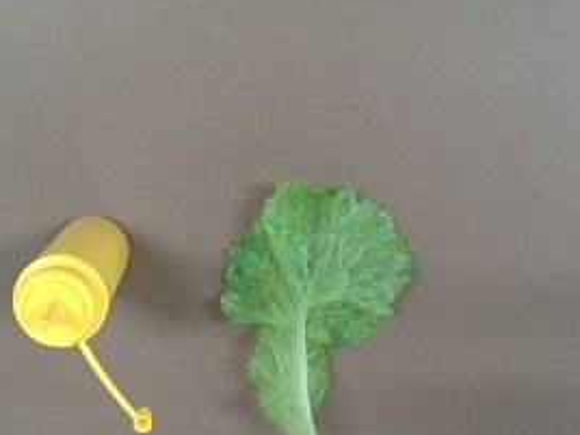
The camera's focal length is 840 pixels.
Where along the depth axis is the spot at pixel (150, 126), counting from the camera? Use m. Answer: Approximately 0.537 m.
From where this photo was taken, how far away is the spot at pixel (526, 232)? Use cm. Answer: Approximately 56.6 cm.
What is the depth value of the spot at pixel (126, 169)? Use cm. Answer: Approximately 54.0 cm.
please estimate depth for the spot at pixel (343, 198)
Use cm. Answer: Approximately 54.6 cm.
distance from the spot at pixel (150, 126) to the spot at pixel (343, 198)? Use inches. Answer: Approximately 5.2 in.
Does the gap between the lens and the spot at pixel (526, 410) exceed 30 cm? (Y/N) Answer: Y.
